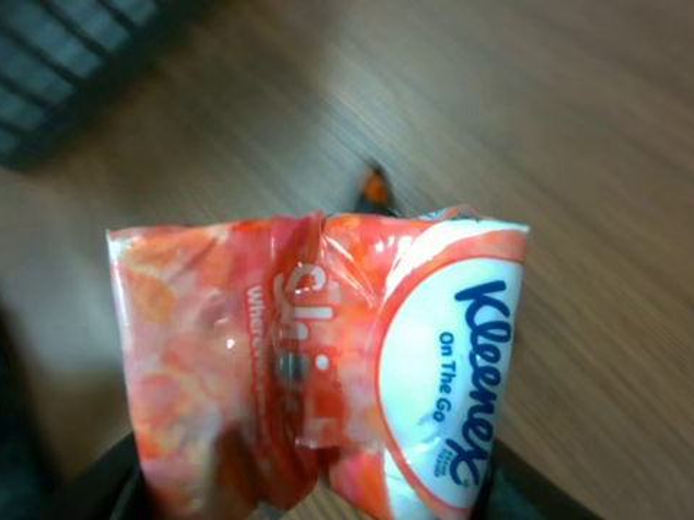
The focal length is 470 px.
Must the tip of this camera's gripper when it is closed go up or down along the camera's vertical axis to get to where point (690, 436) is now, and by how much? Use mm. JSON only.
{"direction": "down", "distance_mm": 60}

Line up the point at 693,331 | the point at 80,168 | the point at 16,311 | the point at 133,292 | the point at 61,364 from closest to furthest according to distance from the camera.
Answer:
the point at 133,292
the point at 693,331
the point at 61,364
the point at 16,311
the point at 80,168

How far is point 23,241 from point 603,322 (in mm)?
489

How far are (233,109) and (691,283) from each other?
14.03 inches

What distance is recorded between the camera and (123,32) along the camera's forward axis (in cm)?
42.1

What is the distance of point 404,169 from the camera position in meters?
0.350

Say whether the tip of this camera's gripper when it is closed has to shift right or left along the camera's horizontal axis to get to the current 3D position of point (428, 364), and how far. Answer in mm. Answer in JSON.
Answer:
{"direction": "right", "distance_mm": 19}

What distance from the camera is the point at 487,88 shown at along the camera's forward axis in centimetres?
35.1

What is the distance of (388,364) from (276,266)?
2.2 cm

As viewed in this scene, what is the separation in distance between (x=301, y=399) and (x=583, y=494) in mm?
260

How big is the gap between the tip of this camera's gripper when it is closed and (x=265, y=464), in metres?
0.024

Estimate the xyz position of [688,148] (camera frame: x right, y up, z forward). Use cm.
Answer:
(21.2, 7.0, 30.5)

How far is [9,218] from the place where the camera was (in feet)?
1.457

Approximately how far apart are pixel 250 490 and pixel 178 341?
2.6 centimetres

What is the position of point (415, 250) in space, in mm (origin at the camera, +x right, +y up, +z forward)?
(10, 1, 69)

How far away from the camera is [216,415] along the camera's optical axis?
6.8 centimetres

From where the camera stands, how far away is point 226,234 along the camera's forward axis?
6.9cm

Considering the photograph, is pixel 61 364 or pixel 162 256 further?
pixel 61 364

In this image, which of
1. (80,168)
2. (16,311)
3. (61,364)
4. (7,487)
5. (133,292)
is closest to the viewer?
(133,292)

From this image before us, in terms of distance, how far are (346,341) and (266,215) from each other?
0.307 metres

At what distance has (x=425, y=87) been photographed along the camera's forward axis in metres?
0.365

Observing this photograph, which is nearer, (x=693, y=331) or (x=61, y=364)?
(x=693, y=331)

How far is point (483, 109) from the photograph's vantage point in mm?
348

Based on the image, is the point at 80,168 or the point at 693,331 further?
the point at 80,168

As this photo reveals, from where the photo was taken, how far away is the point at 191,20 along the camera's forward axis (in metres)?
0.455

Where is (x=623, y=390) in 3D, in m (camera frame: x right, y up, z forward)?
(0.156, -0.074, 0.276)

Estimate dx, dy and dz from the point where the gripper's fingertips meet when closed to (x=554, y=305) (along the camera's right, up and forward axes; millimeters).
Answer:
(134, 6, 203)
